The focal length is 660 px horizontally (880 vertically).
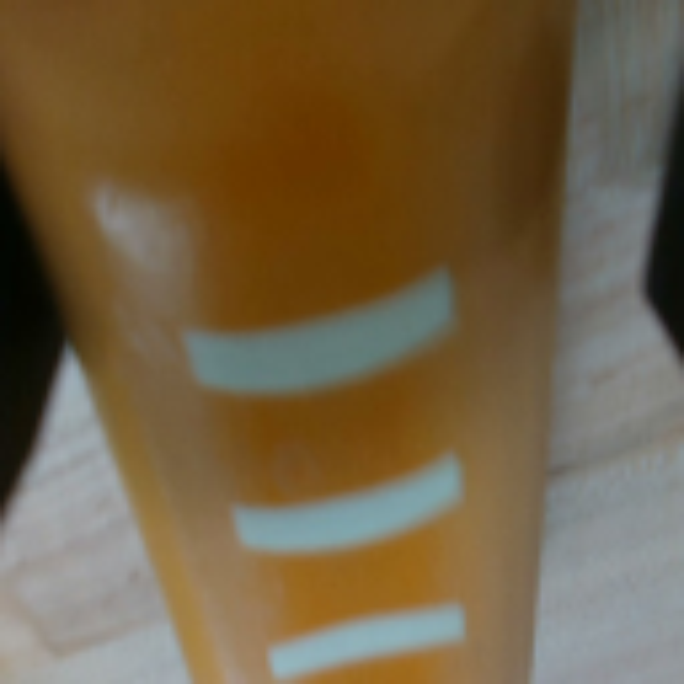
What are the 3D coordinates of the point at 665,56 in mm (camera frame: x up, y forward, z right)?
(22, 69, 33)

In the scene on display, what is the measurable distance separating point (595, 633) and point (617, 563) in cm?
1.5

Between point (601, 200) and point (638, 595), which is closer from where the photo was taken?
point (601, 200)

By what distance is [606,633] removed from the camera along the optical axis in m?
0.118

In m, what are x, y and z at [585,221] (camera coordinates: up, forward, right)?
(0.010, 0.077, 0.028)

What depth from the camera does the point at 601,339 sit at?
8.6cm

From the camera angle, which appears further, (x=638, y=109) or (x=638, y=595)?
(x=638, y=595)

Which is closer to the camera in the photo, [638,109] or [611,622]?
[638,109]

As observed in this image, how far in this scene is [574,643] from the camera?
0.119 meters

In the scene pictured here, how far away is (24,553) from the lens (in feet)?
0.327

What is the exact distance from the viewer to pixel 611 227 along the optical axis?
0.078 meters

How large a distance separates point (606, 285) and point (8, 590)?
0.094m

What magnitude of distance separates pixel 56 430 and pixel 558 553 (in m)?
0.077

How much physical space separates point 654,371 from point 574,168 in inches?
1.09

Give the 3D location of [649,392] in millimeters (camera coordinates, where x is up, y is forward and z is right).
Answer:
(-5, 91, 42)

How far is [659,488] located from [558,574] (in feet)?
0.064

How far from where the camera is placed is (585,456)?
96 millimetres

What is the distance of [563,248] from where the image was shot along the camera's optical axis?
0.260ft

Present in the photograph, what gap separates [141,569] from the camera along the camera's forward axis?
10.3cm

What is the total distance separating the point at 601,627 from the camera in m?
0.117

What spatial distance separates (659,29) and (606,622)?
3.10 inches
